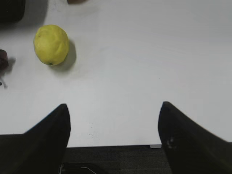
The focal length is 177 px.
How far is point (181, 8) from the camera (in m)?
0.399
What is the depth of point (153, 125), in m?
0.307
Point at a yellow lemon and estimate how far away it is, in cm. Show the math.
Position in the image: (51, 44)
Endpoints: (51, 24), (51, 65)
Span in pixels = 65 - 24 = 41 px
True span ≈ 7.7 cm
Distance from the camera = focal length × true span / span in pixels = 177 × 7.7 / 41 = 33.2 cm
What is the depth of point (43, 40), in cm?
32.6
